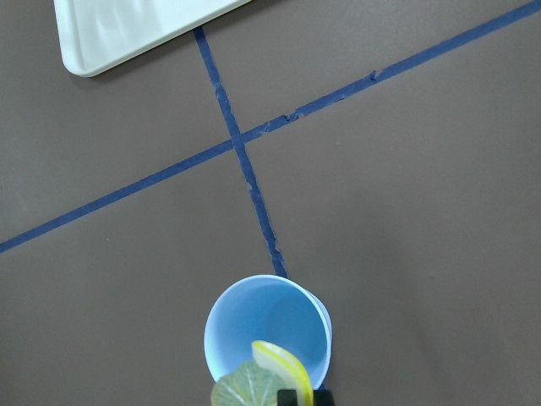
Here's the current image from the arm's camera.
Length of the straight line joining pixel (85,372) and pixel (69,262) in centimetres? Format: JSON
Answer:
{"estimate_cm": 10.3}
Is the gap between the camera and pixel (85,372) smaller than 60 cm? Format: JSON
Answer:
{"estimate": true}
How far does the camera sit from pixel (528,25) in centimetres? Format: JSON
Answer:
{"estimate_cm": 30.2}
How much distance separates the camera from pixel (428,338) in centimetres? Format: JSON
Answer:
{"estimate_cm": 28.2}
